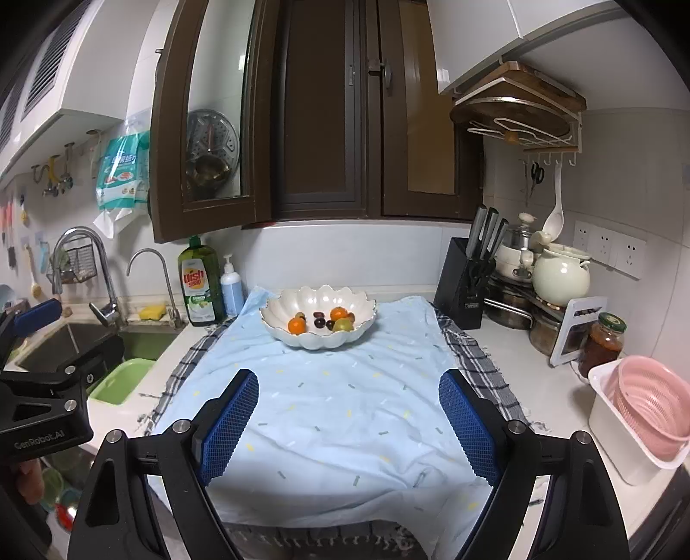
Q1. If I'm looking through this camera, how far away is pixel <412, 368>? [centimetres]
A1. Maybe 51 cm.

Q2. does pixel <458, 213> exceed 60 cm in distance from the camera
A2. Yes

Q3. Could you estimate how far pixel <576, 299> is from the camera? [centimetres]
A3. The camera is 40 cm from pixel <576, 299>.

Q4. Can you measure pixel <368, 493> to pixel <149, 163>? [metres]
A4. Looks like 0.72 m.

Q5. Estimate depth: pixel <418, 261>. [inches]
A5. Around 31 in.

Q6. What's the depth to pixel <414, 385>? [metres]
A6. Looks like 0.46 m.

